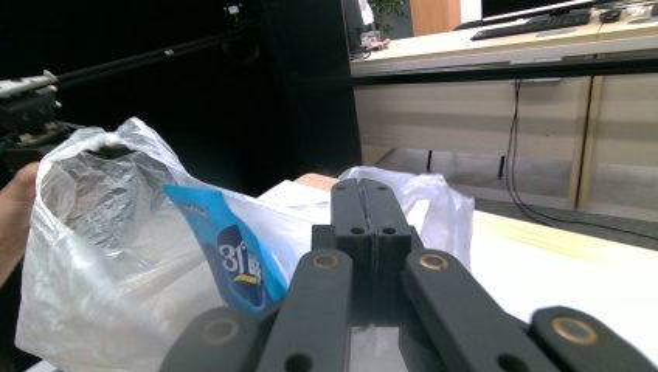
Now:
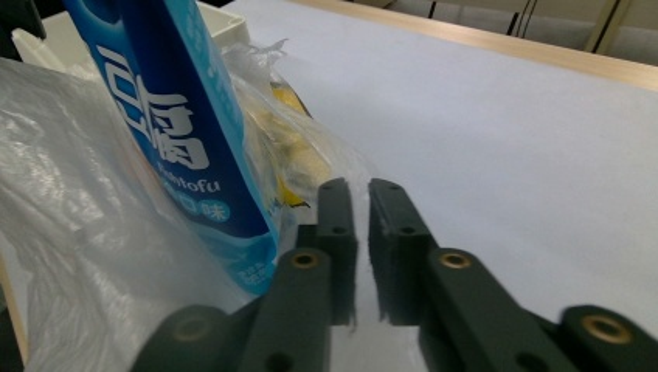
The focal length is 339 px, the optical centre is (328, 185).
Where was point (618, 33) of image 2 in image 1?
[595, 171]
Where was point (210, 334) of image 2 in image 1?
on the gripper
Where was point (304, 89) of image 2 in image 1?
hidden
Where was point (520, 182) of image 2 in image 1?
hidden
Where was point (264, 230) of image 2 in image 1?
out of view
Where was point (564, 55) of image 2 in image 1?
[533, 232]
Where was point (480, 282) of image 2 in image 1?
on the gripper
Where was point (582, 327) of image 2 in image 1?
on the gripper
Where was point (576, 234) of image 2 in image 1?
out of view
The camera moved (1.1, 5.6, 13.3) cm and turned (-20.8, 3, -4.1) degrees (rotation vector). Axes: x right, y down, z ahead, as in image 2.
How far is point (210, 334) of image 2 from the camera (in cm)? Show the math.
Match in image 1: it moves with the camera, so can't triangulate
Depth ≈ 5.4 cm
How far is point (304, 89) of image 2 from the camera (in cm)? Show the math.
Match in image 1: hidden, so can't triangulate
Depth ≈ 39.9 cm
